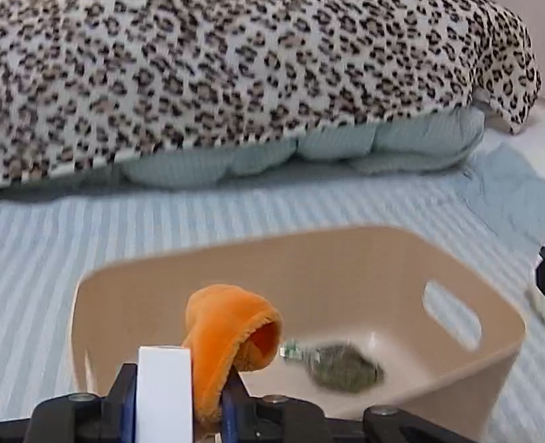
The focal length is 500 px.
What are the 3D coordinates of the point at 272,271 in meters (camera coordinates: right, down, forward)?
(0.001, 0.043, 0.432)

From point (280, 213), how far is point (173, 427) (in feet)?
2.066

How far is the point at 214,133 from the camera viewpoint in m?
0.749

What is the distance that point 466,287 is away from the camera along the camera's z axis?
38.2 cm

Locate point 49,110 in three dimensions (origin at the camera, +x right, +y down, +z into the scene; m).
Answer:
(-0.324, -0.171, 0.672)

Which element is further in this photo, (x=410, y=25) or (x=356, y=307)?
(x=410, y=25)

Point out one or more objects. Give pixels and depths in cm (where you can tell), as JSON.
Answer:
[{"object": "beige bin", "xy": [473, 354]}, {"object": "white block", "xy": [164, 421], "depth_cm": 10.9}]

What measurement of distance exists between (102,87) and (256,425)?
679mm

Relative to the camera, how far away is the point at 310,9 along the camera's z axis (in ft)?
2.421

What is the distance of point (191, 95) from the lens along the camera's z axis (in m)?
0.715

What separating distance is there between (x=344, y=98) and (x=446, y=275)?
0.445 metres

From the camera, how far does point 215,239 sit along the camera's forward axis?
655 mm

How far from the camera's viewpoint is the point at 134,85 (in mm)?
692

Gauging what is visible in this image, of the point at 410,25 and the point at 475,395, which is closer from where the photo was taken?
the point at 475,395

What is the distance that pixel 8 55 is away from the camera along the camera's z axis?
648 mm

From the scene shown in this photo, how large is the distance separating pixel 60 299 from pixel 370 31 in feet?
2.022

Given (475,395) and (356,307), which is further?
(356,307)

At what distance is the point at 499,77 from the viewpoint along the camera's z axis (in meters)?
0.894
